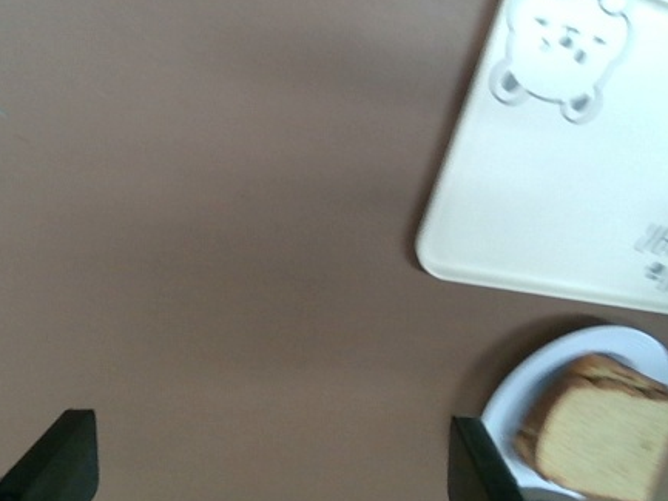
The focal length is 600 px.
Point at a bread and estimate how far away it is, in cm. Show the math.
Position in the image: (600, 429)
Opposite edges: (540, 399), (665, 462)
Span in pixels = √((665 - 540)² + (462 - 399)²) = 140 px
True span ≈ 13.8 cm
Depth = focal length · true span / span in pixels = 600 · 13.8 / 140 = 59.1 cm
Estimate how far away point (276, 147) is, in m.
0.450
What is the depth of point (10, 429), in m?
0.484
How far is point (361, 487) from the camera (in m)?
0.601
